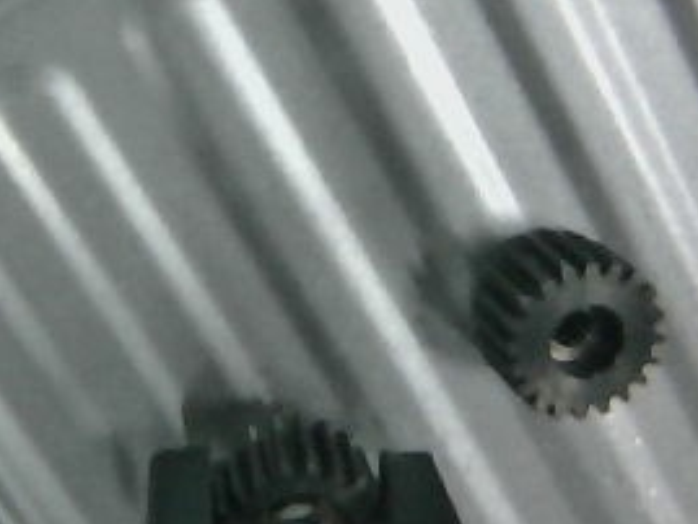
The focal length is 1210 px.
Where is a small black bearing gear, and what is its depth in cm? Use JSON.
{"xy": [566, 315], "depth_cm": 15.3}
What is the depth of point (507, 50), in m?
0.152
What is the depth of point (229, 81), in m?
0.150
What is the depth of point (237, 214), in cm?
15.4
